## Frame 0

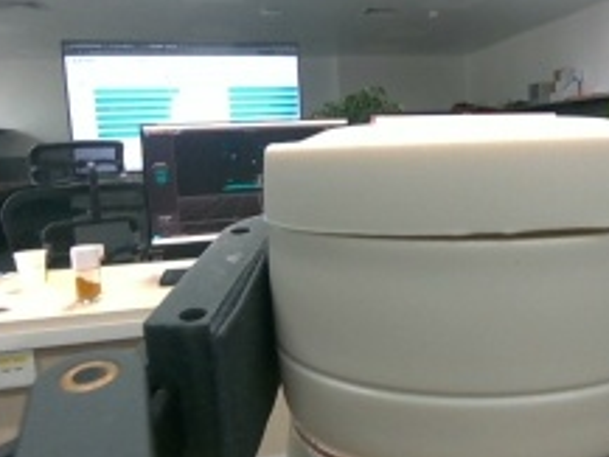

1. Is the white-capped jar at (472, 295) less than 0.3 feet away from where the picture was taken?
Yes
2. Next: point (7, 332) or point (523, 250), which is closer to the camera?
Looking at point (7, 332) and point (523, 250), the camera sits closer to point (523, 250).
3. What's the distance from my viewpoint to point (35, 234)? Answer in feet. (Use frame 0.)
The picture puts point (35, 234) at a depth of 7.5 feet.
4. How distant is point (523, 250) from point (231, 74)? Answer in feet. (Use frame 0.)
The 3D distance between point (231, 74) and point (523, 250) comes to 12.9 feet.
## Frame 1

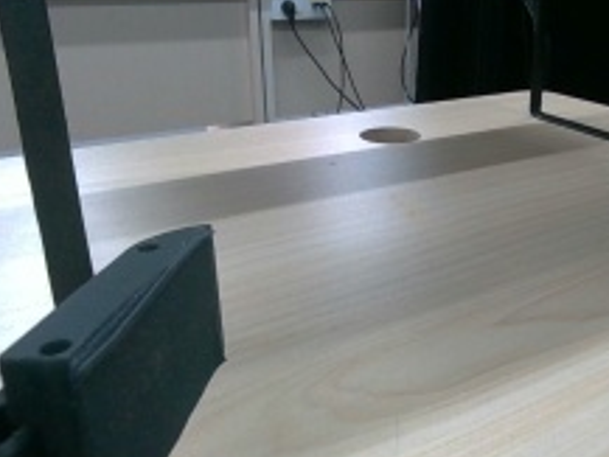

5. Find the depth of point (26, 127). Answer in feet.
The picture puts point (26, 127) at a depth of 0.8 feet.
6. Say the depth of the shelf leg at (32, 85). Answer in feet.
From the viewpoint of this photo, the shelf leg at (32, 85) is 0.8 feet away.
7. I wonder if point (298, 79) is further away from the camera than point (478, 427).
Yes
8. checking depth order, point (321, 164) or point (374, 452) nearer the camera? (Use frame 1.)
For point (321, 164) versus point (374, 452), closer to the camera is point (374, 452).
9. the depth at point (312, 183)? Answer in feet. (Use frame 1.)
The camera sees point (312, 183) at a depth of 1.8 feet.
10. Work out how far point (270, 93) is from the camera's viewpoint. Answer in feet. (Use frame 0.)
In camera coordinates, point (270, 93) has a depth of 12.6 feet.
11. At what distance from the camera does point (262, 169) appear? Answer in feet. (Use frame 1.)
The distance between the lens and point (262, 169) is 1.9 feet.
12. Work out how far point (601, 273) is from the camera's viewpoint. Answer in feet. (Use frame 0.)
Point (601, 273) sits 0.2 feet from the camera.
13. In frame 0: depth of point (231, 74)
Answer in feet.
The depth of point (231, 74) is 12.7 feet.
